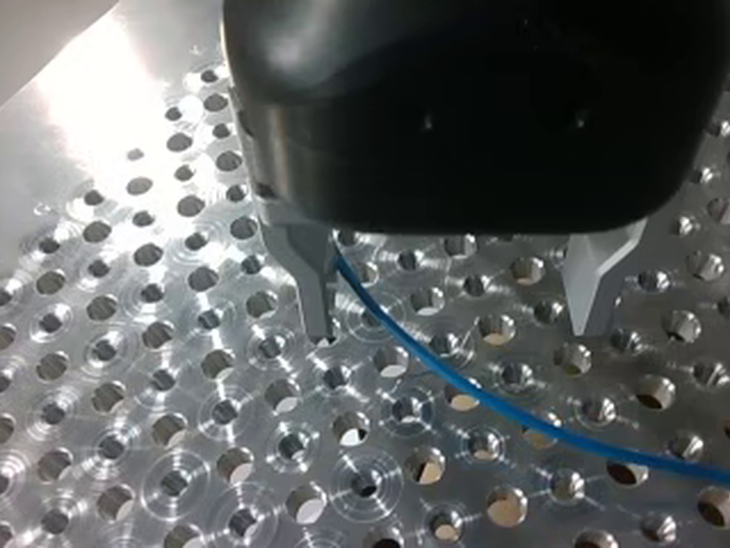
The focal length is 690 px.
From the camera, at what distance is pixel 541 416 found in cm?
16.1

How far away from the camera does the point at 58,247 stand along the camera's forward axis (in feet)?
0.70

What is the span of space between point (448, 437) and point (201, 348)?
0.07 metres

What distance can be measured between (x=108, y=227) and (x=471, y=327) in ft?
0.38

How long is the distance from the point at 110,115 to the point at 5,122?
3.8 centimetres

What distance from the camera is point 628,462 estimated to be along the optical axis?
0.497ft

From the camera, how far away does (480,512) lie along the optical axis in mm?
151

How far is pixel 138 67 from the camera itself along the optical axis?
256 millimetres

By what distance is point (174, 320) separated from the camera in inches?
7.54

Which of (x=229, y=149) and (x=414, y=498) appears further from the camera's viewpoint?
(x=229, y=149)

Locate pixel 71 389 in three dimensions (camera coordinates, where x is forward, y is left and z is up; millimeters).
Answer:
(184, 76, -30)

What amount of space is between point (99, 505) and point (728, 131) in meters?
0.20

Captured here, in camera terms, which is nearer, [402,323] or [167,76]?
[402,323]

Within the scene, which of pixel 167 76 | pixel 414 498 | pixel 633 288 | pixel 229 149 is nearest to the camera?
pixel 414 498

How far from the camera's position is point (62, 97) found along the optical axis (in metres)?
0.25

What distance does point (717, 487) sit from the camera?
0.15 metres

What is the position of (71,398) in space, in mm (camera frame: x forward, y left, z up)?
(182, 75, -32)

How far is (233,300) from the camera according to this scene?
193mm

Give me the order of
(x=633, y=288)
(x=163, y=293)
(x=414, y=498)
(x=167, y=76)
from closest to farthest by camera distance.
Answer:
(x=414, y=498), (x=633, y=288), (x=163, y=293), (x=167, y=76)

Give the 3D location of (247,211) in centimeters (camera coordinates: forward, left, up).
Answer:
(21.0, 3.5, 1.9)

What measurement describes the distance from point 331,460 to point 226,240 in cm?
7.5

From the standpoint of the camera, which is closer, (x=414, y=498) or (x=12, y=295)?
(x=414, y=498)

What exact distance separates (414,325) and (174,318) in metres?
0.07
